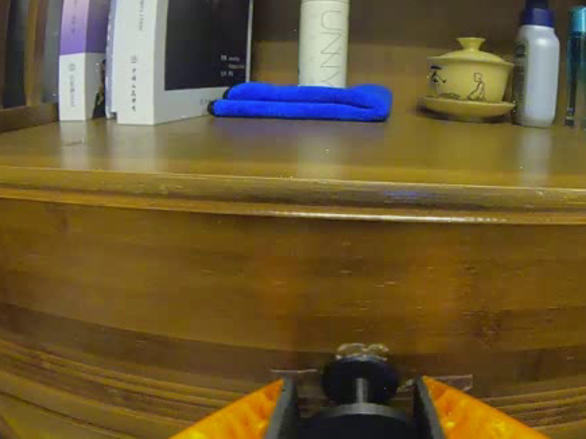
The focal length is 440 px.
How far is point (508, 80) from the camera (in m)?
0.371
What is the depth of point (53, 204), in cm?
13.6
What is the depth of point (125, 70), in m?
0.271
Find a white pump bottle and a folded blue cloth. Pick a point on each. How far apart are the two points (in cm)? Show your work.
White pump bottle: at (323, 19), depth ≈ 35.0 cm
Folded blue cloth: at (303, 101), depth ≈ 33.3 cm
Offset across the image ≈ 9.1 cm
Depth offset = 35.0 - 33.3 = 1.7 cm
Distance = √(offset across the image² + depth offset²) = √(9.1² + 1.7²) = 9.3 cm
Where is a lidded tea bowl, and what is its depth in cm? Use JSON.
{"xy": [470, 76], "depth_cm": 34.5}
